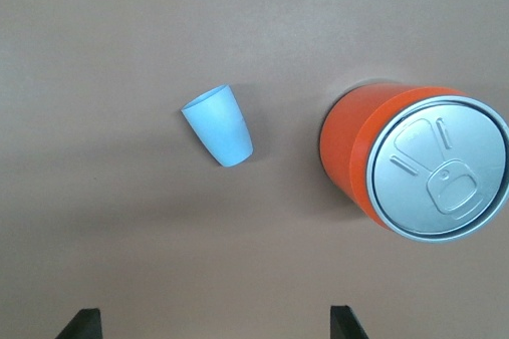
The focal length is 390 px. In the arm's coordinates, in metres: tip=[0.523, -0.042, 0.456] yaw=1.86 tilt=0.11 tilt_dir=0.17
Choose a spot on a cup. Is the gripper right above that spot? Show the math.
Cup: at (214, 114)
Spot straight below the gripper: (235, 148)
Gap right in the image ≈ -0.028 m
Gap up in the image ≈ 0.049 m
Image right, in the arm's axes = (cos(yaw), sin(yaw)) = (cos(1.86), sin(1.86)) = (-0.285, 0.958)
Image up, in the arm's axes = (-sin(yaw), cos(yaw)) = (-0.958, -0.285)
Move = gap right × image right + gap up × image up = -0.028 × (-0.285, 0.958) + 0.049 × (-0.958, -0.285) = (-0.039, -0.041) m
Target = tip + move = (0.523, -0.042) + (-0.039, -0.041) = (0.484, -0.083) m
Length of the move = √((-0.039)² + (-0.041)²) = 0.057 m
Lined up (within 0.02 m)? 0.057 ≥ 0.02, so no
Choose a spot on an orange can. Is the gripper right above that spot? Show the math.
Orange can: at (422, 154)
Spot straight below the gripper: (235, 148)
Gap right in the image ≈ 0.199 m
Gap up in the image ≈ 0.018 m
Image right, in the arm's axes = (cos(yaw), sin(yaw)) = (cos(1.86), sin(1.86)) = (-0.285, 0.958)
Image up, in the arm's axes = (-sin(yaw), cos(yaw)) = (-0.958, -0.285)
Move = gap right × image right + gap up × image up = 0.199 × (-0.285, 0.958) + 0.018 × (-0.958, -0.285) = (-0.074, 0.186) m
Target = tip + move = (0.523, -0.042) + (-0.074, 0.186) = (0.449, 0.144) m
Length of the move = √((-0.074)² + 0.186²) = 0.200 m
Lined up (within 0.02 m)? 0.200 ≥ 0.02, so no
